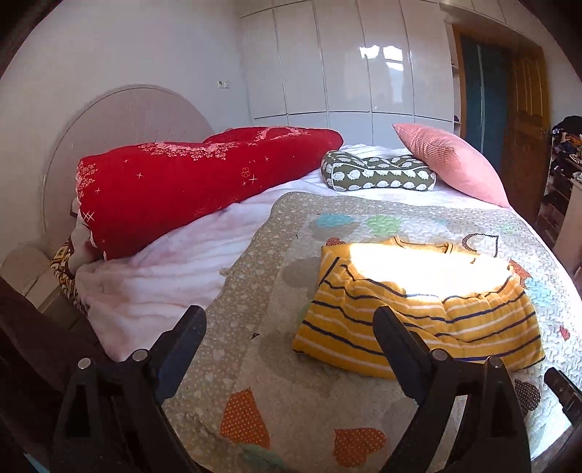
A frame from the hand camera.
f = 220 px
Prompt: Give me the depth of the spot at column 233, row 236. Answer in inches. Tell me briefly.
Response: Around 22.1 inches.

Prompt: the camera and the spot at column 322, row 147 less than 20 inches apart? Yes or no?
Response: No.

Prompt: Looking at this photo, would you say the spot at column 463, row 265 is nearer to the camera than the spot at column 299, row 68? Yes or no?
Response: Yes.

